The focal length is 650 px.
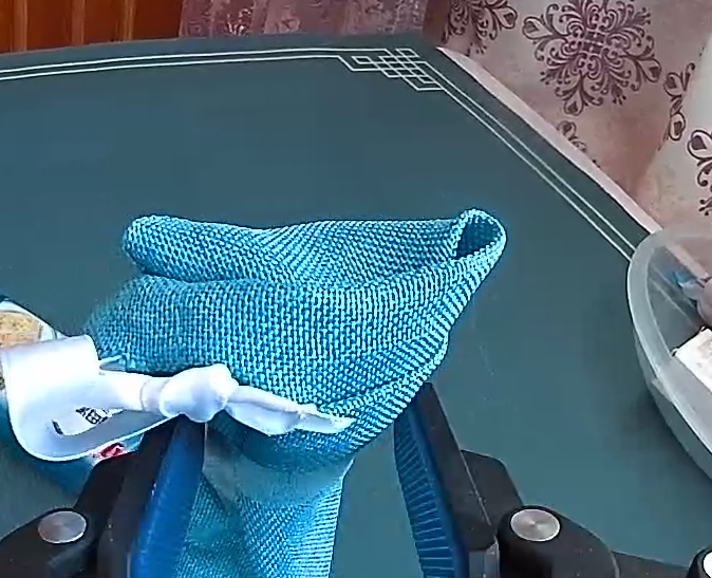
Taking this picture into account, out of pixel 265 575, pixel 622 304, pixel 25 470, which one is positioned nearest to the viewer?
pixel 265 575

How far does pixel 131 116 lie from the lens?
0.373 metres

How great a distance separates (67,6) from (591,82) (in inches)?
28.72

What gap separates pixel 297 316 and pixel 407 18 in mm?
543

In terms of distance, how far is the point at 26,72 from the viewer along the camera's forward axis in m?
0.382

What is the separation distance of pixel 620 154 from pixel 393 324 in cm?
54.8

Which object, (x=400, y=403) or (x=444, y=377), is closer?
(x=400, y=403)

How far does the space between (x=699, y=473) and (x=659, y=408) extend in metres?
0.040

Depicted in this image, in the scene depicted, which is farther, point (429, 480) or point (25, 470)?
point (25, 470)

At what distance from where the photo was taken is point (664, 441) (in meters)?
0.290

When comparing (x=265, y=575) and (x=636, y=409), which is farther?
(x=636, y=409)

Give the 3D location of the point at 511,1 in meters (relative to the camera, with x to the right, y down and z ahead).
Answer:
(0.142, -0.249, 0.522)

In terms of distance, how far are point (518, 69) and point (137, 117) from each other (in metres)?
0.347

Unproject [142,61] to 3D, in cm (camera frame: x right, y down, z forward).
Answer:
(-15.2, -16.1, 42.6)

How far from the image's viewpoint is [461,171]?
0.421 metres

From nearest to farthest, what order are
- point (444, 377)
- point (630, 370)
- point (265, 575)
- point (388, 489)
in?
point (265, 575), point (388, 489), point (444, 377), point (630, 370)

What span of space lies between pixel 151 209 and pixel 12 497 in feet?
0.555

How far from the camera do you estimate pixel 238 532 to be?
0.117 metres

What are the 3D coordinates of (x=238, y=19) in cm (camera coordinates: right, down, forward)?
(-12.3, -28.5, 64.0)

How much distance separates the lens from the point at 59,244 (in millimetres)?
283

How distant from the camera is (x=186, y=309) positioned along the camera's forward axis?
100 mm

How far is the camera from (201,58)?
17.78 inches

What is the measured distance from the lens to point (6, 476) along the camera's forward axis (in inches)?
7.79
